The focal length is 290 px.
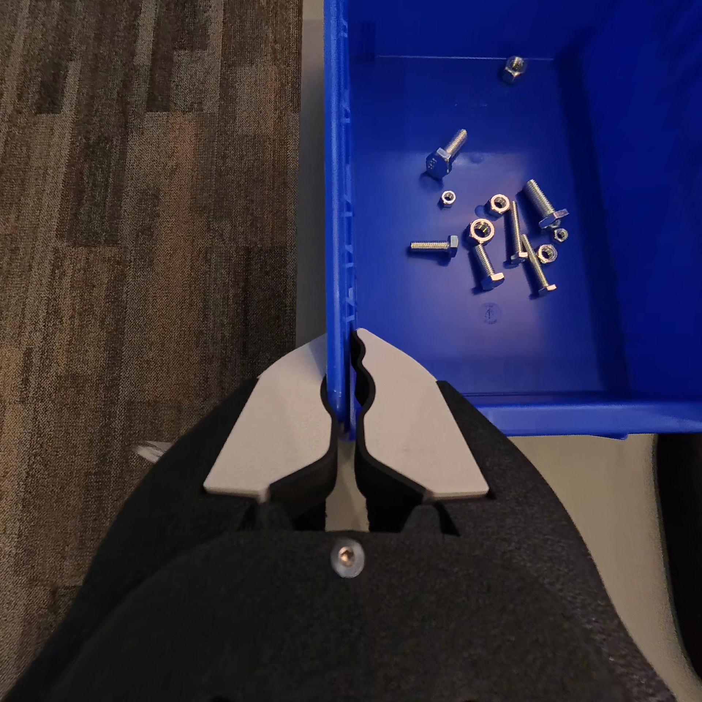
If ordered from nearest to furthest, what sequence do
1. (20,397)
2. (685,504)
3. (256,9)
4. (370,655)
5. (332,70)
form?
(370,655) → (332,70) → (685,504) → (20,397) → (256,9)

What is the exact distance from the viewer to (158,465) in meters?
0.068

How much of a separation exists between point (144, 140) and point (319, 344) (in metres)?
1.359

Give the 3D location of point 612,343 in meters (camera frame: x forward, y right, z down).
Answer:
(0.200, 0.178, -0.005)

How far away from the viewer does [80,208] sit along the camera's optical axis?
3.210ft

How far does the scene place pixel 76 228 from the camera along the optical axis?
0.968 m

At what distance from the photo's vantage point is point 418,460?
70 mm

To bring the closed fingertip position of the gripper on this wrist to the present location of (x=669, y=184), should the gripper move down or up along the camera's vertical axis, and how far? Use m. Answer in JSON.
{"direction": "up", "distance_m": 0.092}

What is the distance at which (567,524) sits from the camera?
0.059 m

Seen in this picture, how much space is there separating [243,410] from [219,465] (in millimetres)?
18

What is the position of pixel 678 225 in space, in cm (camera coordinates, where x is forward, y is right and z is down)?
(17.2, 19.1, -7.3)

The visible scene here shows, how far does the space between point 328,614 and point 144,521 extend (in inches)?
1.57

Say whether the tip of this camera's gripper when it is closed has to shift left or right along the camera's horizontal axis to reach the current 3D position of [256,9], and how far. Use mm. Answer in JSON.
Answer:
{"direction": "left", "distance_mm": 354}

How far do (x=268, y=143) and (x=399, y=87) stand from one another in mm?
1005

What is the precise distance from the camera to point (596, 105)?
0.222 m

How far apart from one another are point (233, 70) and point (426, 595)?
5.037 ft

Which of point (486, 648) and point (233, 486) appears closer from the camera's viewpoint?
point (486, 648)

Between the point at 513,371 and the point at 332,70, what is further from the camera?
the point at 513,371

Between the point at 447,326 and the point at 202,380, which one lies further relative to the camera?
the point at 202,380

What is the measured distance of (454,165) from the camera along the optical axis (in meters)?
0.220

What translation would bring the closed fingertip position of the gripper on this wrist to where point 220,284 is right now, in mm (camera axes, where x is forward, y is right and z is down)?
(802, -419, -207)

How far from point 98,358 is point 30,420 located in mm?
256

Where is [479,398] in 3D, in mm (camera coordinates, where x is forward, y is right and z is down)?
(190, 83, 30)

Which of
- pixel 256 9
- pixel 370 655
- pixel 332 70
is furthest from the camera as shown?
pixel 256 9

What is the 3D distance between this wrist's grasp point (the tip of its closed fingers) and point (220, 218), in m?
1.036

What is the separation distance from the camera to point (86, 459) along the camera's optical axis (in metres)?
0.862

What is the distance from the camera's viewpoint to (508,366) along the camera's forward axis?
0.197 meters
